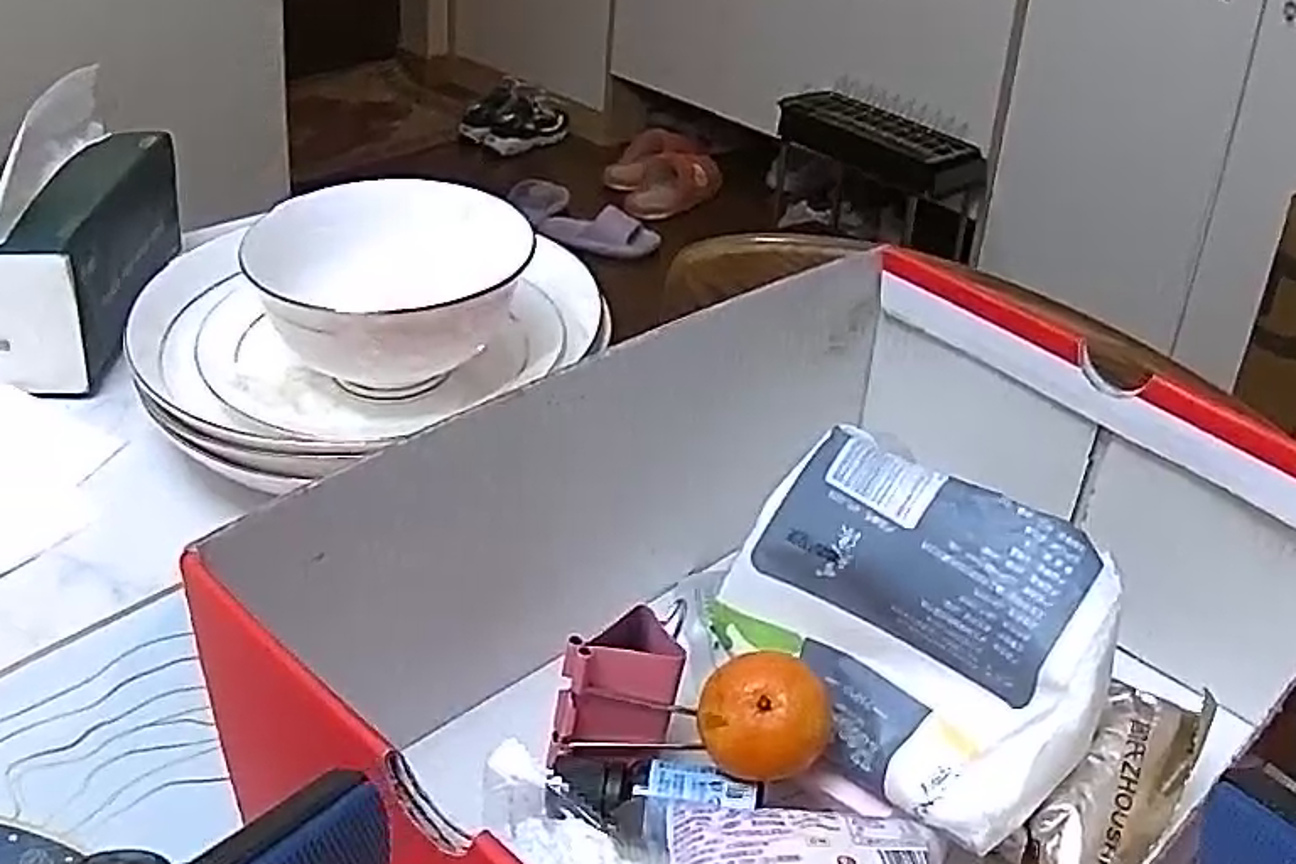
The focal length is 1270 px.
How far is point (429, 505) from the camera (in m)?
0.33
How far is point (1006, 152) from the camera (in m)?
2.09
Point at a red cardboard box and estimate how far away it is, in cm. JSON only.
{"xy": [340, 706], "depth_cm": 23.9}
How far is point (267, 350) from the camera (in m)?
0.48
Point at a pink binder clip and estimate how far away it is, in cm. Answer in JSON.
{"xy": [621, 680], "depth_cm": 34.8}
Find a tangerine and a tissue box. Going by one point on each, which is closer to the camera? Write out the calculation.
Tangerine: at (765, 714), depth ~ 33.2 cm
Tissue box: at (44, 267), depth ~ 45.7 cm
Compare the depths: 33.2 < 45.7
Closer: tangerine
